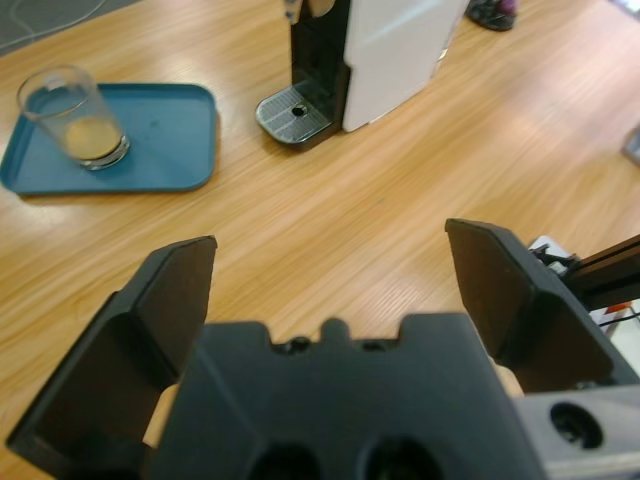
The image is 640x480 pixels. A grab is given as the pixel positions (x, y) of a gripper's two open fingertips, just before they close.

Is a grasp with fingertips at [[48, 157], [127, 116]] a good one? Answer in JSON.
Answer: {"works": false, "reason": "slips"}

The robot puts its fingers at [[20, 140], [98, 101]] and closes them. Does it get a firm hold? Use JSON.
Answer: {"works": false, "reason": "finger_hits_object"}

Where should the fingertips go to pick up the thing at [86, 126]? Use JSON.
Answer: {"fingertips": [[35, 138], [112, 99]]}

